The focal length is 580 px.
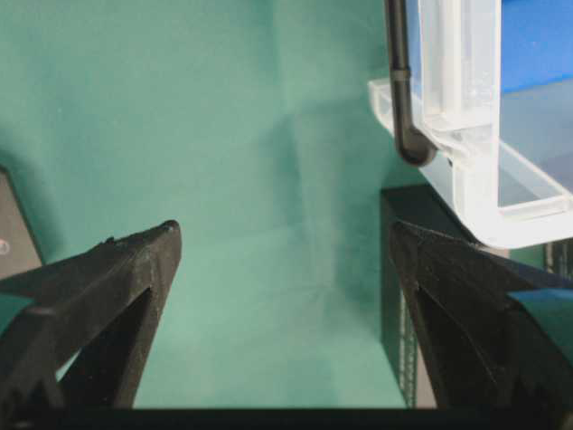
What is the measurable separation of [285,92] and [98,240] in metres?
0.161

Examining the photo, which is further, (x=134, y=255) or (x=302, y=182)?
(x=302, y=182)

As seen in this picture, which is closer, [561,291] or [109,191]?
[561,291]

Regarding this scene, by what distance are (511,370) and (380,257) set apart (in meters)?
0.344

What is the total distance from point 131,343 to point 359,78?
0.275 metres

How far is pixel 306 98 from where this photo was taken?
36.9cm

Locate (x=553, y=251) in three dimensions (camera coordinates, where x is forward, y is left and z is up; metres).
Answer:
(0.437, -0.202, -0.027)

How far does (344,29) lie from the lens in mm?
353

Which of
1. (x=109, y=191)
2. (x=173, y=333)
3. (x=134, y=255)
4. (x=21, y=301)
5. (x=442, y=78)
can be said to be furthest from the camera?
(x=173, y=333)

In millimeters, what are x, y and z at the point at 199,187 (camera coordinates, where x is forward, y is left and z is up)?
(385, 58, 18)

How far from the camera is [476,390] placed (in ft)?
0.409

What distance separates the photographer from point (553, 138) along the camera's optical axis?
39.8 centimetres

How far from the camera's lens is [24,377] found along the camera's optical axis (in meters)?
0.089

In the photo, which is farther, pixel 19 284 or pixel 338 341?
pixel 338 341

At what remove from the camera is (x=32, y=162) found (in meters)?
0.361

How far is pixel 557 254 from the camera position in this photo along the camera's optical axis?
43.2 cm

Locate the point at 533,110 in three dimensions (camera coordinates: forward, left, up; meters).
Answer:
(0.387, -0.166, 0.070)

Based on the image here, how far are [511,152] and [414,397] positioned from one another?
18.5 centimetres

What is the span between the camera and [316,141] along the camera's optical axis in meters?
0.383

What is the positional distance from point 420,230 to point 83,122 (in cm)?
26.7

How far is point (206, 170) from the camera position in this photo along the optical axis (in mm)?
380

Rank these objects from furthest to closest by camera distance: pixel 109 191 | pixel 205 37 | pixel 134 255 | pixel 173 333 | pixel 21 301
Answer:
pixel 173 333 → pixel 109 191 → pixel 205 37 → pixel 134 255 → pixel 21 301
